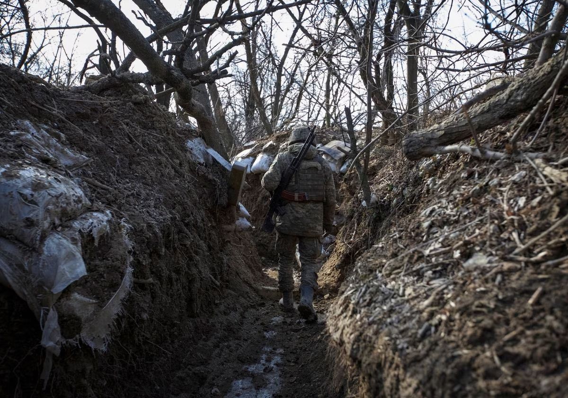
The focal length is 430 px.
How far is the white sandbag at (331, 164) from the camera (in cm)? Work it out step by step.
Edge pixels: (324, 154), (337, 173)
True size ≈ 42.0 cm
Size in the image = √((337 - 324)² + (173 - 154)²) = 23 px
Distance from the camera = focal length · true size / size in the image = 430 · 42.0 / 23 = 785.2 cm
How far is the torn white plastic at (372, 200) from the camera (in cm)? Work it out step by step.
Edge pixels: (362, 206), (376, 195)
True size ≈ 23.6 cm
Size in the image = √((376 - 362)² + (206 - 195)²) = 18 px
Distance from the camera = focal length · true size / size in the image = 430 · 23.6 / 18 = 563.8 cm
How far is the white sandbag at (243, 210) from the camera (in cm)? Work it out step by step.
Edge pixels: (237, 203), (249, 219)
True size ≈ 29.6 cm
Size in the image = √((249 - 237)² + (219 - 203)²) = 20 px
Distance from the camera = focal length · true size / size in the image = 430 · 29.6 / 20 = 636.4 cm
